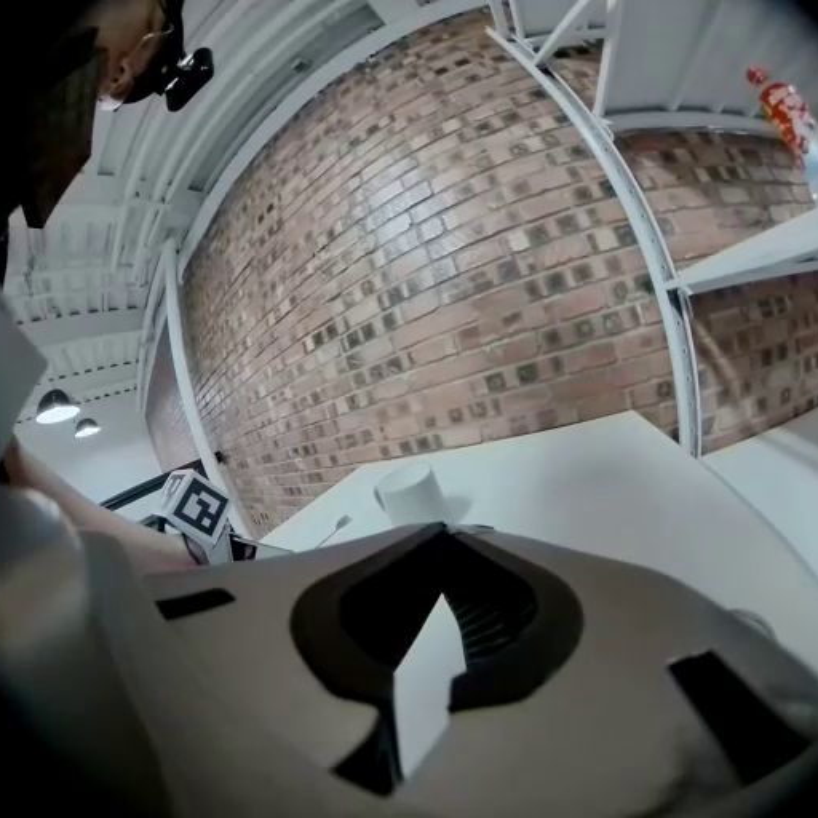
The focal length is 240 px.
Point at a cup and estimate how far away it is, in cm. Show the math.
Position in the image: (408, 492)
Opposite edges: (382, 508), (439, 487)
Span in pixels = sqrt((439 - 382)^2 + (508 - 487)^2) = 61 px
Real span: about 8.3 cm
Depth = focal length * real span / span in pixels = 240 * 8.3 / 61 = 32.7 cm
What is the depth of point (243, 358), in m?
0.95
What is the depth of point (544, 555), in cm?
7.1
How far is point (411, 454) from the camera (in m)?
0.72
